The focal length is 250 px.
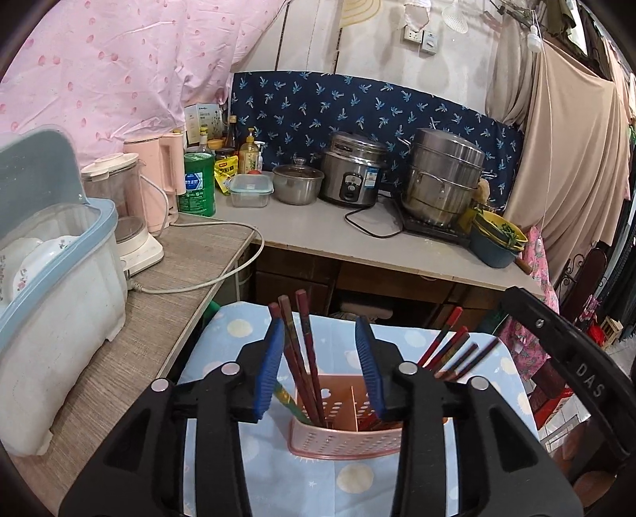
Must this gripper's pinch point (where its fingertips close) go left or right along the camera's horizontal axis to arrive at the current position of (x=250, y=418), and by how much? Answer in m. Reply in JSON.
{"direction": "left", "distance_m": 0.021}

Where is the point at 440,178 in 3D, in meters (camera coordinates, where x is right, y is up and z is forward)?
(0.391, 0.256, 0.691)

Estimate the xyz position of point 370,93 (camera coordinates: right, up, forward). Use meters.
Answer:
(0.220, 0.708, 0.862)

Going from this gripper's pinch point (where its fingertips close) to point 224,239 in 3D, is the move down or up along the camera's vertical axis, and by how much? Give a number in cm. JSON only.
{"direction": "up", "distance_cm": 7.9}

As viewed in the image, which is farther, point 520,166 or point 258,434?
point 520,166

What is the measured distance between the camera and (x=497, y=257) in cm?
68.8

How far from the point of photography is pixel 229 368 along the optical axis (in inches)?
2.99

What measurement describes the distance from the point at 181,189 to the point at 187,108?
20.60 inches

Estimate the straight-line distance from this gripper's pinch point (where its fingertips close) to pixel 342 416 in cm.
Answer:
20.0

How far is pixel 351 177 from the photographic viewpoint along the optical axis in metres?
0.817

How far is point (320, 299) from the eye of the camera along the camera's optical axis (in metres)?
0.873

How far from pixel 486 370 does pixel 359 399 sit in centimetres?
34.0

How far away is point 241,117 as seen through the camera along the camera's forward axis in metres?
0.994

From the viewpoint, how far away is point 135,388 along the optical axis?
22.1 cm

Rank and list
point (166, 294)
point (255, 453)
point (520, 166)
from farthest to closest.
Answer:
point (520, 166), point (166, 294), point (255, 453)

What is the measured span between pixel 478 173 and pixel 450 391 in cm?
87.5

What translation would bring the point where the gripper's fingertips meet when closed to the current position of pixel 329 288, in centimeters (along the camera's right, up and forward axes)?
(3.8, -7.0, 71.4)

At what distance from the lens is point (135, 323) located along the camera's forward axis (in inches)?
12.03

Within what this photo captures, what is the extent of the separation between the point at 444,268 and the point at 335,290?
382 mm

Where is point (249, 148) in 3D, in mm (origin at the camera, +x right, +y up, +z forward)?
(-285, 446, 898)

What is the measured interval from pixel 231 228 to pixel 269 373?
1.850 ft

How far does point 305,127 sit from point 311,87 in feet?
0.634

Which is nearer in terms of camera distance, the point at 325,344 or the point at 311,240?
the point at 325,344

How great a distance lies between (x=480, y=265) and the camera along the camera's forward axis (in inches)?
28.47

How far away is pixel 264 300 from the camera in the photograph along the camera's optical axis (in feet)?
2.937

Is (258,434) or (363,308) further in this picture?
(363,308)

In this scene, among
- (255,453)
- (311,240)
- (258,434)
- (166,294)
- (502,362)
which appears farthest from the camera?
(311,240)
